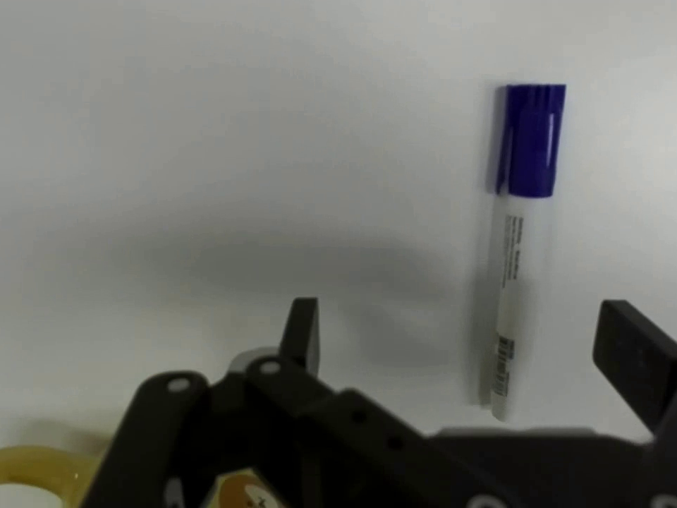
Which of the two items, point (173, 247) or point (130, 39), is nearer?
point (130, 39)

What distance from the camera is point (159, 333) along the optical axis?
191 mm

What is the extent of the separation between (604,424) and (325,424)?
0.19m

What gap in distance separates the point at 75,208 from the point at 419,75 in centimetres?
12.1

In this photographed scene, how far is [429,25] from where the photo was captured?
0.17 metres

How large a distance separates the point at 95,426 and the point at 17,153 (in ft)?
0.34

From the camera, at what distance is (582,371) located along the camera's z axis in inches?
8.58

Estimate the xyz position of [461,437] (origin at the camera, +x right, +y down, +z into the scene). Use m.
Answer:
(0.023, 0.035, 0.096)

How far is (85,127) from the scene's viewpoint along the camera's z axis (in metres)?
0.17

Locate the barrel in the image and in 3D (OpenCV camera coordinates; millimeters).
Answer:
[511, 299], at (66, 17, 194)

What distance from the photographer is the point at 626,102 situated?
0.18m

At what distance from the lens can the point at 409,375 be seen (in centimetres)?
20.9

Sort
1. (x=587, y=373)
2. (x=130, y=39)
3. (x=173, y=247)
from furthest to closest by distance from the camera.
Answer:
(x=587, y=373), (x=173, y=247), (x=130, y=39)

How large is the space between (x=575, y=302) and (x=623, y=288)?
2.1 cm

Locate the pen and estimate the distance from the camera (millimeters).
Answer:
(517, 243), 186 millimeters

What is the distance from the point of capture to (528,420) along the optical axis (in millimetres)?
223

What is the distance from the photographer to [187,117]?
0.552 ft

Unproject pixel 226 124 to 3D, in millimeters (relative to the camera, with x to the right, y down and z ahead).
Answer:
(-36, -42, 170)

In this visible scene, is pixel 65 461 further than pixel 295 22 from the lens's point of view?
Yes
